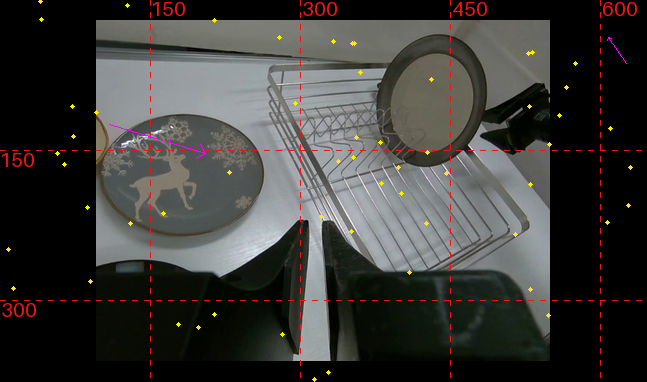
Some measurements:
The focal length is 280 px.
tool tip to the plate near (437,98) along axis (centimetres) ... 34.4
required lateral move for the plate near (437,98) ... right
